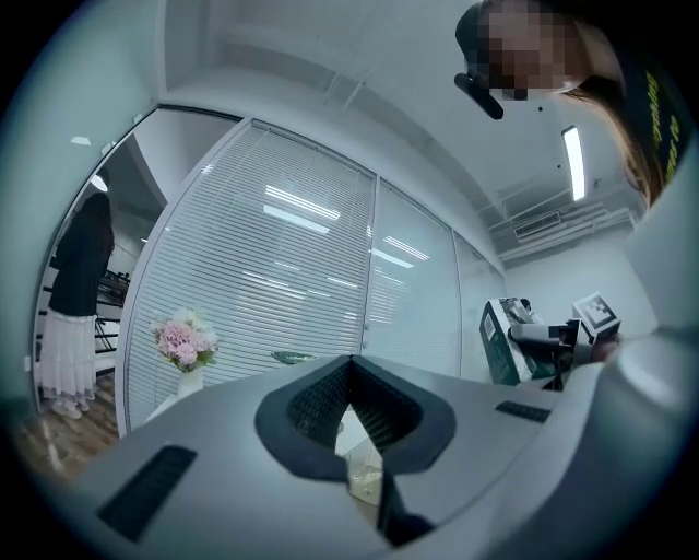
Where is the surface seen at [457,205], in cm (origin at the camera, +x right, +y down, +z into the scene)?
(158.1, -107.9, 209.6)

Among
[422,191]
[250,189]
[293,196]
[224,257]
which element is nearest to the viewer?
[224,257]

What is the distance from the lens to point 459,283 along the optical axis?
152.0 centimetres

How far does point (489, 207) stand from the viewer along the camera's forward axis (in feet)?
8.107

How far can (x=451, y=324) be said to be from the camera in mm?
1298

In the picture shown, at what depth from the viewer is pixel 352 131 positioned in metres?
1.266

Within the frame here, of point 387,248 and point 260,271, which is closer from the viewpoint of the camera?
point 260,271

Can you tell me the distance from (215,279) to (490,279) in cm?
324.4

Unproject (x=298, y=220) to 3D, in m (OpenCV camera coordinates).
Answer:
(-0.284, -0.310, 0.848)

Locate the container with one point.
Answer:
[366,479]

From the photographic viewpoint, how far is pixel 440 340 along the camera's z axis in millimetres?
1170

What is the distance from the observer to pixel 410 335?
101.7 cm

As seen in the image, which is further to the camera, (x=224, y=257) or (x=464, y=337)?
(x=464, y=337)

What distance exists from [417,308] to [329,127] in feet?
5.451

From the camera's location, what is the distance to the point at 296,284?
75.9 cm

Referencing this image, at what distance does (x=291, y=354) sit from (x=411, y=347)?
2.612 ft

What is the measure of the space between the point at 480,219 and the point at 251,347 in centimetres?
390.1

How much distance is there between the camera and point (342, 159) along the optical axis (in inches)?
44.15

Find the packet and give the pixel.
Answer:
(504, 341)
